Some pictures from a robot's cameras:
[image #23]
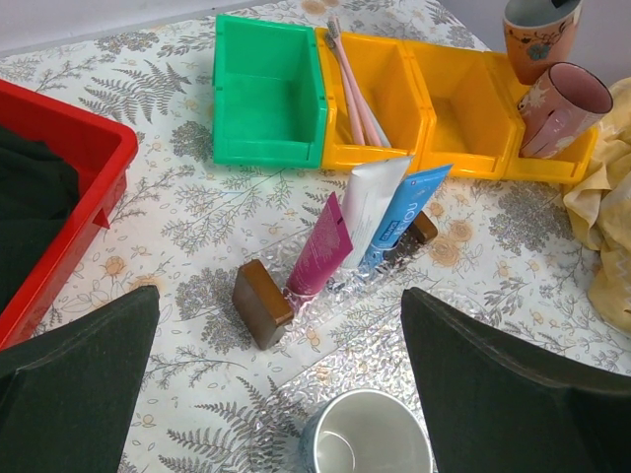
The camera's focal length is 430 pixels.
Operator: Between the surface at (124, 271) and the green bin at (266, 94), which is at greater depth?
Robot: green bin at (266, 94)
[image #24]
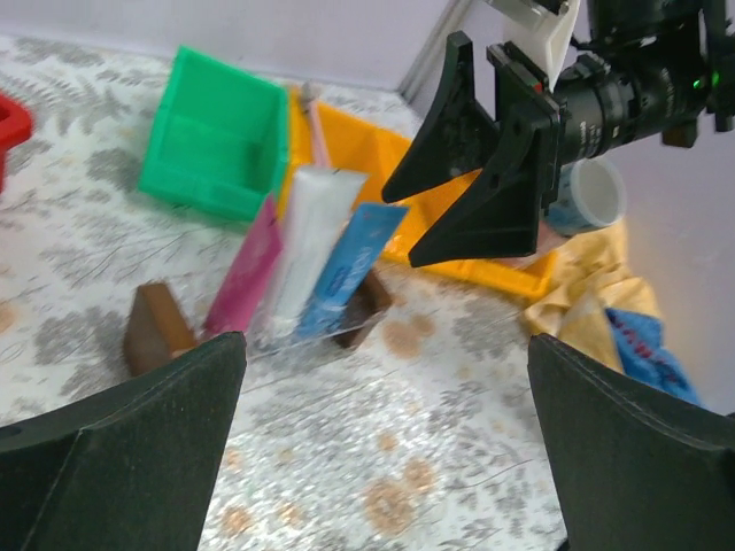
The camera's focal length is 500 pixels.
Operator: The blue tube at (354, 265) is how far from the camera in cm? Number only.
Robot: 37.2
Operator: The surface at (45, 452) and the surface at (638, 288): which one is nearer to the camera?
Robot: surface at (45, 452)
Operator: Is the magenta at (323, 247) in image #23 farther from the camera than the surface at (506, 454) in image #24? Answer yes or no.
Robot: No.
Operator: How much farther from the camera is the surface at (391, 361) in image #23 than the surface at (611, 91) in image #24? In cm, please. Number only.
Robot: 13.8
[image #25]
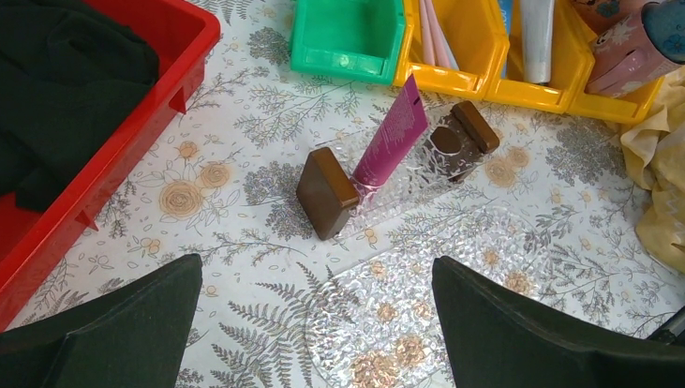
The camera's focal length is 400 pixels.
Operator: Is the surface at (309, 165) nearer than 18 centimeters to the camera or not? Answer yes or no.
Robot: No.
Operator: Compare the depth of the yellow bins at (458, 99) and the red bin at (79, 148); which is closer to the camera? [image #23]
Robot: red bin
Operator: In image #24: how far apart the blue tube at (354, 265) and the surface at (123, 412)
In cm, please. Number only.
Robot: 28.7
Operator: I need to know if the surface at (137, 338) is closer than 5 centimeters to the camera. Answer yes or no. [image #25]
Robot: No.
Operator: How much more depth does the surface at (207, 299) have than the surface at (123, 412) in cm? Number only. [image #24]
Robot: 34.0
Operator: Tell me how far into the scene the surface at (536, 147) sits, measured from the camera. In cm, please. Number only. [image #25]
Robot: 53.5
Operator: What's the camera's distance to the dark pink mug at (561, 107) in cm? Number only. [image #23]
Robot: 50.1
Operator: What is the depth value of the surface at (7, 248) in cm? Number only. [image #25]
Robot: 30.9
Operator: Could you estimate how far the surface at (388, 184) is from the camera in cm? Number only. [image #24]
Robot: 36.0
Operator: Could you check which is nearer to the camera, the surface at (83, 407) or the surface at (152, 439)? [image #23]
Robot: surface at (83, 407)
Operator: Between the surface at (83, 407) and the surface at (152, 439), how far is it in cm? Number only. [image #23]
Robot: 28.4
